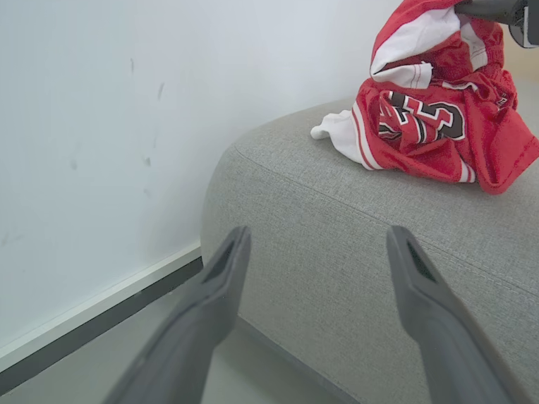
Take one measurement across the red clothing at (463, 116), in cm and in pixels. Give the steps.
Actual span ≈ 18.3 cm
Opposite edges: (372, 53), (531, 163)
Apparent span = √((531 − 372)² + (163 − 53)²) = 193 px
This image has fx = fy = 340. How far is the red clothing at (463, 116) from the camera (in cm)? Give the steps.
Distance = focal length × actual span ÷ apparent span = 340 × 18.3 ÷ 193 = 32.2 cm
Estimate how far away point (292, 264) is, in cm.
36.5
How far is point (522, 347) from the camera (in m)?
0.273
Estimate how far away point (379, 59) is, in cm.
32.6
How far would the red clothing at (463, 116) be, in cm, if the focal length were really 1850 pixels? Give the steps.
Distance = focal length × actual span ÷ apparent span = 1850 × 18.3 ÷ 193 = 175.4 cm
